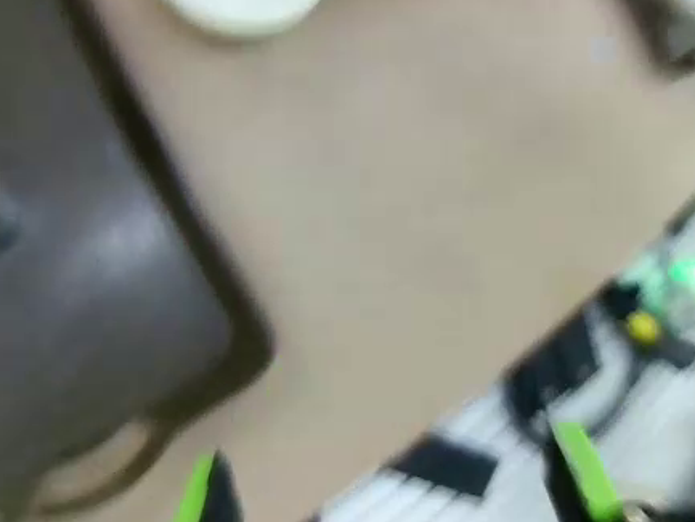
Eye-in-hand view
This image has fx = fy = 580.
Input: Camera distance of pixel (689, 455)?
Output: around 31.4 inches
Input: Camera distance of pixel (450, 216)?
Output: around 17.9 inches
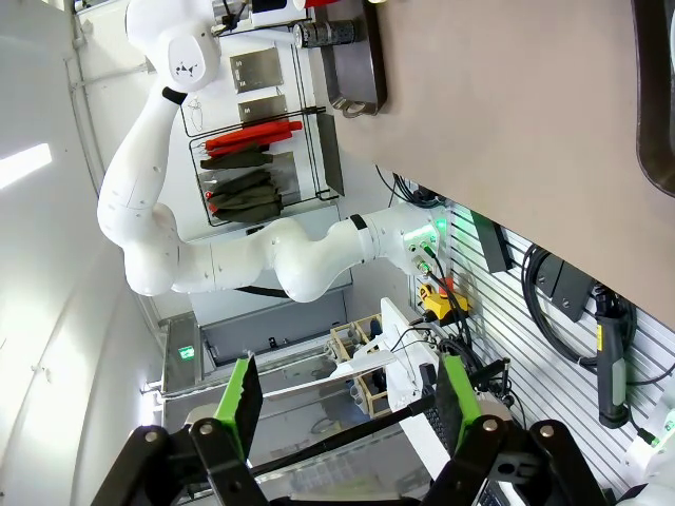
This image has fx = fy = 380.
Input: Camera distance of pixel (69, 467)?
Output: around 56.6 inches
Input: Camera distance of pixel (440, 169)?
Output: around 21.8 inches
